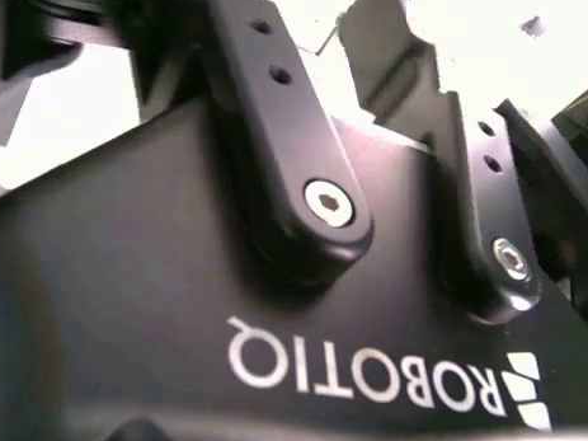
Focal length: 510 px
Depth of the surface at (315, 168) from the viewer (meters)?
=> Approx. 0.078 meters
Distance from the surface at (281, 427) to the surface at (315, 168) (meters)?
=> Approx. 0.038 meters
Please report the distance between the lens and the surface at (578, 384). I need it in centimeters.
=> Approx. 8.7 centimeters
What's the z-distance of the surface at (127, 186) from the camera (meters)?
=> Approx. 0.070 meters
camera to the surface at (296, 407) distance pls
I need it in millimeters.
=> Approx. 62 millimeters
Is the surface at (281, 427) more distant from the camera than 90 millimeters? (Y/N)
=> N
